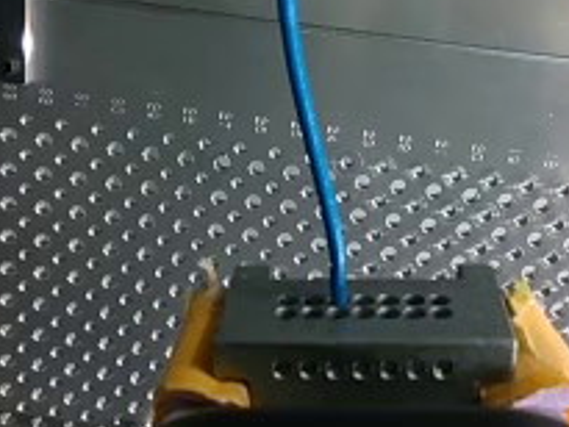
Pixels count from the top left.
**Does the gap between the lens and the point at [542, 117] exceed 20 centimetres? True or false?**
True.

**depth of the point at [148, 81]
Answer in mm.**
462 millimetres.

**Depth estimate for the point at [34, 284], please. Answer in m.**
0.508 metres.

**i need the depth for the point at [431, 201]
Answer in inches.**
18.1 inches.

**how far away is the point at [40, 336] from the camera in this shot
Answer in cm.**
51.8 centimetres.

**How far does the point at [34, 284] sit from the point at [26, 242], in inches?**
1.0 inches.

